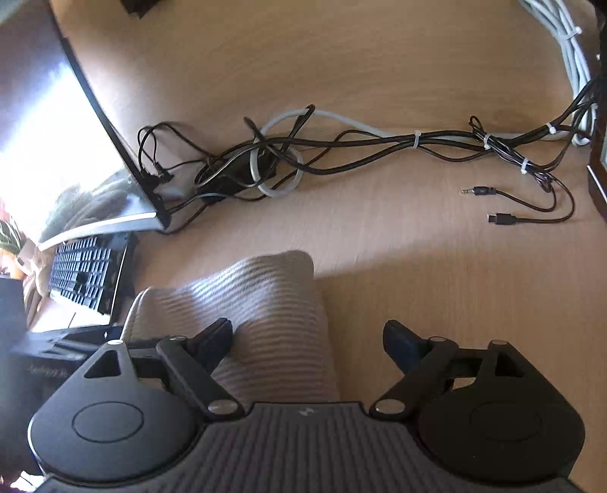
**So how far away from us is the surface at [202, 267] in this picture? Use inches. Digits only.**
12.0

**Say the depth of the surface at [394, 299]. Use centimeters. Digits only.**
19.6

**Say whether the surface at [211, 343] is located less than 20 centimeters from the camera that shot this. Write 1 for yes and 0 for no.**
1

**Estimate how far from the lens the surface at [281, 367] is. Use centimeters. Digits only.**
11.4

